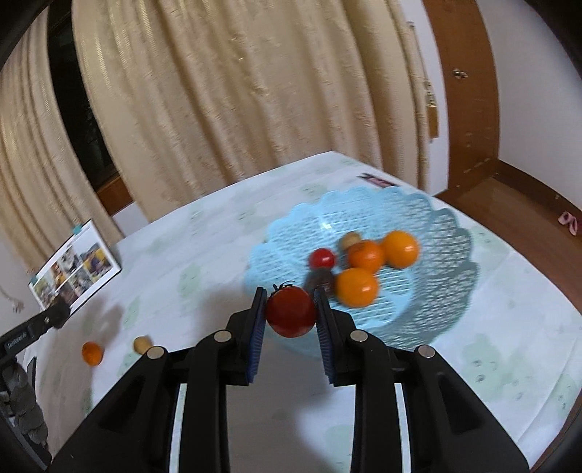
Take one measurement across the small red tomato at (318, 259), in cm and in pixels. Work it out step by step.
True span ~ 3.0 cm
Edge pixels: (308, 259), (335, 259)
Apparent span = 335 - 308 = 27 px
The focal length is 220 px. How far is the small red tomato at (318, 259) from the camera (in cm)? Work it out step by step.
Distance = focal length * true span / apparent span = 220 * 3.0 / 27 = 24.4 cm
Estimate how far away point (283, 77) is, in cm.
62.6
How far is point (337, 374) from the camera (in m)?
0.063
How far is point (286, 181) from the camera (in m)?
0.477
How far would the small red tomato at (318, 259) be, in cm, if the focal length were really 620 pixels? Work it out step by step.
Distance = focal length * true span / apparent span = 620 * 3.0 / 27 = 68.9 cm
